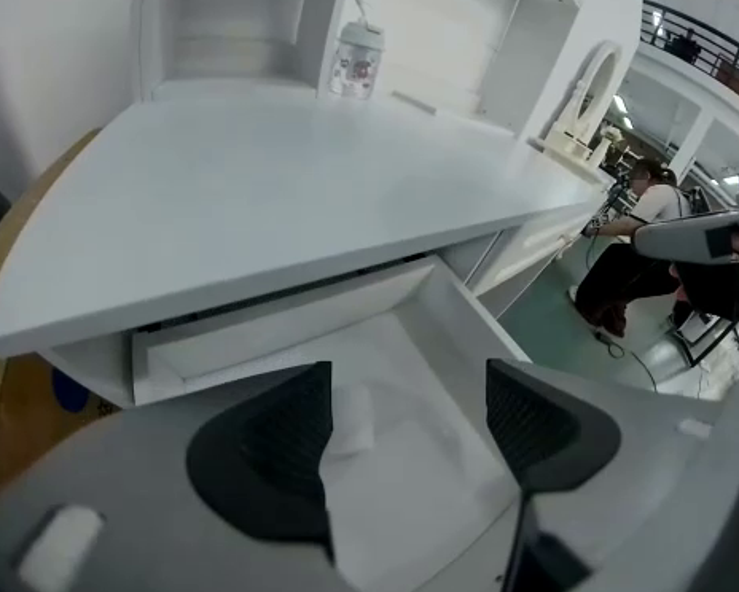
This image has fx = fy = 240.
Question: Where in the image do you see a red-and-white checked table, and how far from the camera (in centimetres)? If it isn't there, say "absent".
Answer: absent

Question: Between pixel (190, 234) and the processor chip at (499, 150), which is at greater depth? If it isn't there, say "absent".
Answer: absent

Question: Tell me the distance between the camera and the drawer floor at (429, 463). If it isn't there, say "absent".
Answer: 23.2 cm

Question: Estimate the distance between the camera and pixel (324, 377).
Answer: 9.3 cm

